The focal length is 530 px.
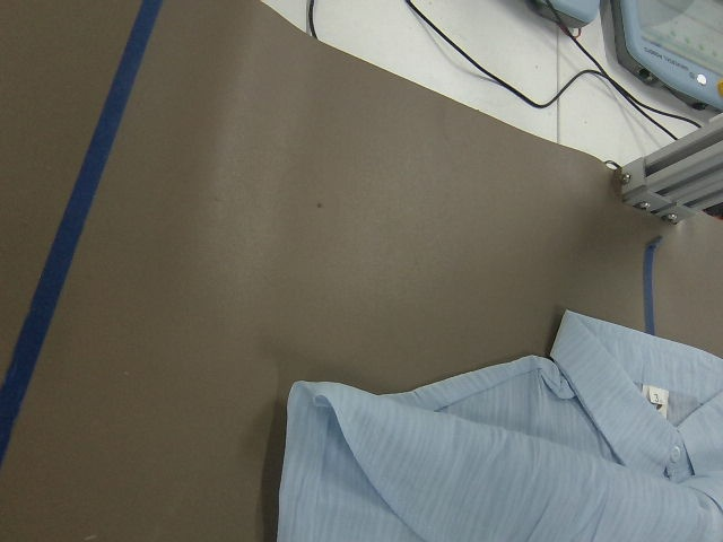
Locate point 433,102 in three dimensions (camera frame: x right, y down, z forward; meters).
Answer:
(0.051, -0.123, 0.375)

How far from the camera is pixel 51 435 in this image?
8.92 inches

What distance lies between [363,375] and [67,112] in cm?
20.7

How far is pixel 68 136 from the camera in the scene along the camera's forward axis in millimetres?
264

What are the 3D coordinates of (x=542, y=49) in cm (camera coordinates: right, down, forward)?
(21.2, -26.5, 61.7)

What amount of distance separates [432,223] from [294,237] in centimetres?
9.7

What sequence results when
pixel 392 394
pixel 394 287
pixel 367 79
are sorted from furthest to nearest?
pixel 367 79
pixel 394 287
pixel 392 394

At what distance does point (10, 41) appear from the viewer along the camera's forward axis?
10.42 inches

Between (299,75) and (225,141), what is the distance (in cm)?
7.3

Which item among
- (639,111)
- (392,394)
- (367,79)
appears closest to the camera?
(392,394)

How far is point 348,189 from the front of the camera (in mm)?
325

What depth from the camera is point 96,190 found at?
263mm

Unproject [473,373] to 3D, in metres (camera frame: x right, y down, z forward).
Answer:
(0.069, 0.061, 0.326)

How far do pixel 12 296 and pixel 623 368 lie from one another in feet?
1.227

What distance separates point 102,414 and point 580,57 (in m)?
0.649

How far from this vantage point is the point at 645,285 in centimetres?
41.7

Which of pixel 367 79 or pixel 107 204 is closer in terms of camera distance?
pixel 107 204

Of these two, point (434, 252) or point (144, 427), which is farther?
point (434, 252)

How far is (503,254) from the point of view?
36.3cm

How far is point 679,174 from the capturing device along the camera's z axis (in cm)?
38.6

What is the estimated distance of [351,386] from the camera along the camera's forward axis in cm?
29.1

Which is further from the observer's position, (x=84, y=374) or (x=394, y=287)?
(x=394, y=287)

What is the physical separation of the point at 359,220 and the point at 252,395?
4.82 inches
